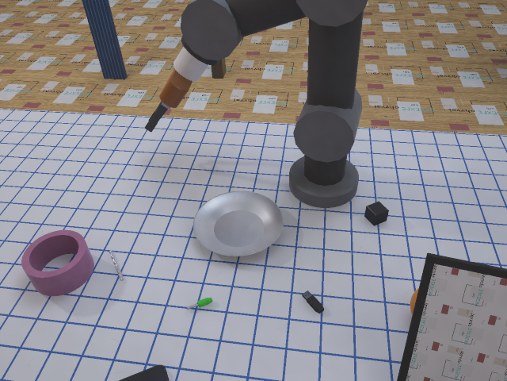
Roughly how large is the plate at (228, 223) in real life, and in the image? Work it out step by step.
Real size ~ 15.9 cm
Edge pixels: (193, 223), (283, 223)
Size in pixels = 283 - 193 = 90 px
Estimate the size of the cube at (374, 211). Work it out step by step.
Real size ~ 4.0 cm
Edge pixels: (368, 205), (384, 221)
Size in pixels = sqrt((384 - 368)**2 + (221 - 205)**2) = 23 px
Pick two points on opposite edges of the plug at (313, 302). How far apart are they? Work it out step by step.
Real size ~ 4.0 cm
Edge pixels: (304, 292), (321, 311)
Size in pixels = sqrt((321 - 304)**2 + (311 - 292)**2) = 25 px
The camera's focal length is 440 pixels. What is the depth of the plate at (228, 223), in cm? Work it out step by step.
Distance from the camera = focal length * real size / size in pixels = 440 * 15.9 / 90 = 77.7 cm
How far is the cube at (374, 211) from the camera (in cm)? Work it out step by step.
Distance from the camera = focal length * real size / size in pixels = 440 * 4.0 / 23 = 76.5 cm
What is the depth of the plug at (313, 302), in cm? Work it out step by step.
Distance from the camera = focal length * real size / size in pixels = 440 * 4.0 / 25 = 70.4 cm
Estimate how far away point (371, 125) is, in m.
2.098
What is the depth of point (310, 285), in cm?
69.4
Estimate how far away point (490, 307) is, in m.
0.492
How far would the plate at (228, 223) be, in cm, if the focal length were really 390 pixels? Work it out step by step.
Distance from the camera = focal length * real size / size in pixels = 390 * 15.9 / 90 = 68.9 cm
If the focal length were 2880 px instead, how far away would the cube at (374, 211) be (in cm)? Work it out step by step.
Distance from the camera = focal length * real size / size in pixels = 2880 * 4.0 / 23 = 500.9 cm
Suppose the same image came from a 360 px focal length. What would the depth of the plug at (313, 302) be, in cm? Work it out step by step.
Distance from the camera = focal length * real size / size in pixels = 360 * 4.0 / 25 = 57.6 cm
